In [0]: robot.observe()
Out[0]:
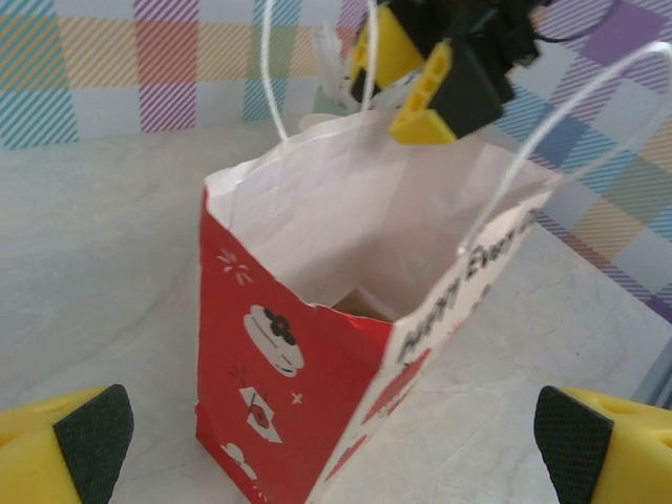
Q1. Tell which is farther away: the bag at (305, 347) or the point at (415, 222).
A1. point at (415, 222)

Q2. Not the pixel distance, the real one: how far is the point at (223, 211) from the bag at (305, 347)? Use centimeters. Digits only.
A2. 7.6

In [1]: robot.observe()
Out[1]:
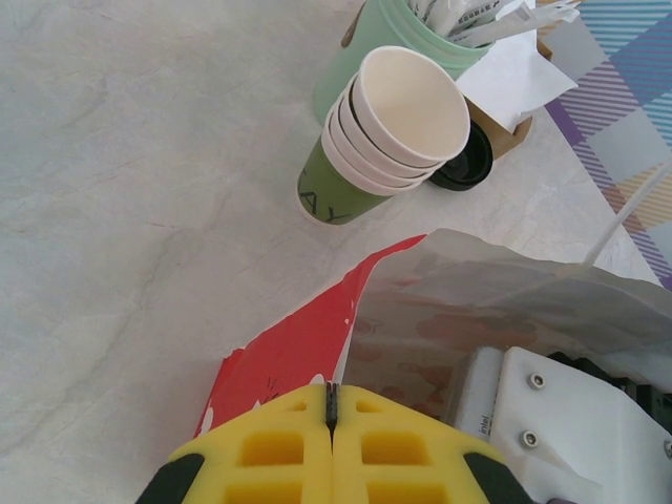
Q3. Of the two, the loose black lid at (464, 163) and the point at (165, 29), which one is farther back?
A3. loose black lid at (464, 163)

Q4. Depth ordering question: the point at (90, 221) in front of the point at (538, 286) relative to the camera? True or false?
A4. false

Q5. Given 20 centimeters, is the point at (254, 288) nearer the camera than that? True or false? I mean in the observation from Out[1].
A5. false

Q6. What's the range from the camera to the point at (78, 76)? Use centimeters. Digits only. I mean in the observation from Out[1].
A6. 34.2

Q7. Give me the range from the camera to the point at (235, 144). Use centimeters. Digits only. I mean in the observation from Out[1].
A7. 38.5

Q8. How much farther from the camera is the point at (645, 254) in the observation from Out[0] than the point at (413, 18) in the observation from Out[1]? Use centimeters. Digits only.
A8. 40.7

